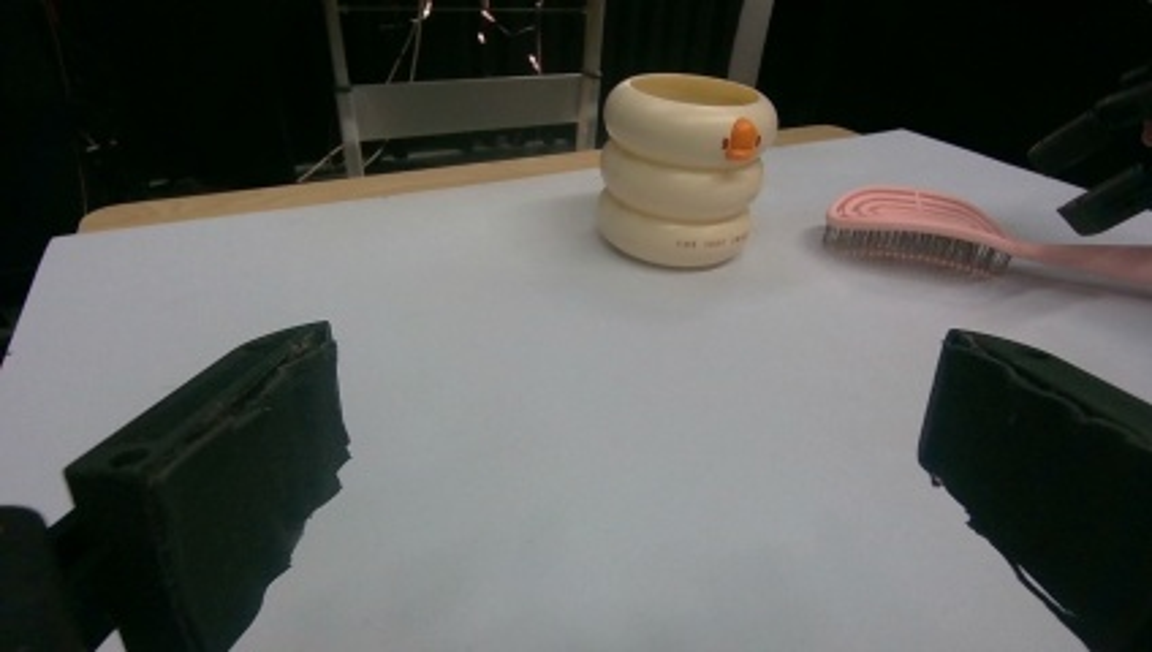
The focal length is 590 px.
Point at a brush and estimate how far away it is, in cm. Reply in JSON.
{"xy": [922, 232], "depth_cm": 37.8}
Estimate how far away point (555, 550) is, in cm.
20.1
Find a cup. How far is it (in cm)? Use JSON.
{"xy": [688, 169], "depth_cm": 33.3}
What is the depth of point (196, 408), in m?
0.065
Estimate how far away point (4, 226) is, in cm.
114.2
